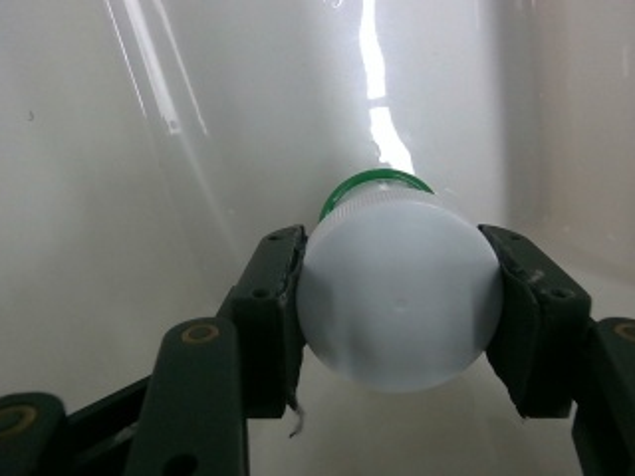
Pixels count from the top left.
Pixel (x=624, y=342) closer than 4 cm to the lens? no
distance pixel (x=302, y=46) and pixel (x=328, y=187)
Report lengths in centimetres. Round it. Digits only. 5
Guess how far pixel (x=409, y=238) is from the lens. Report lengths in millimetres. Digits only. 81
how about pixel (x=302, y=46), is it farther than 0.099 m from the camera yes
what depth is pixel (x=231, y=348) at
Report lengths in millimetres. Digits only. 67
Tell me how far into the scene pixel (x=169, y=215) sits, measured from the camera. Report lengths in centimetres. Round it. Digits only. 17
